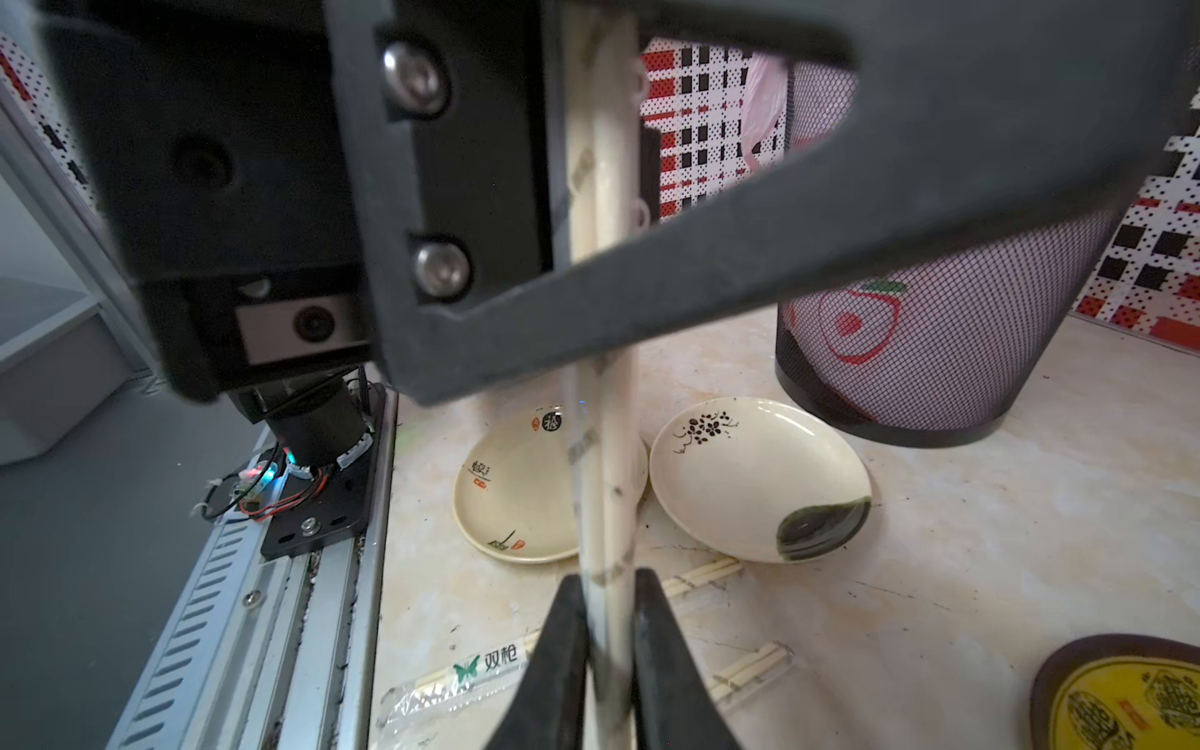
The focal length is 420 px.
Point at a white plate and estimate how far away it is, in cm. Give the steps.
Position in the image: (760, 480)
Opposite edges: (650, 474), (869, 485)
Apparent span = sqrt((869 - 650)^2 + (485 - 474)^2) = 219 px
Real span ≈ 15.3 cm
Distance from the camera = focal length * real span / apparent span = 420 * 15.3 / 219 = 29.3 cm
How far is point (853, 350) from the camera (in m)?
0.322
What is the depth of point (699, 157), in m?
0.717
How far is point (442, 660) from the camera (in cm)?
24.1
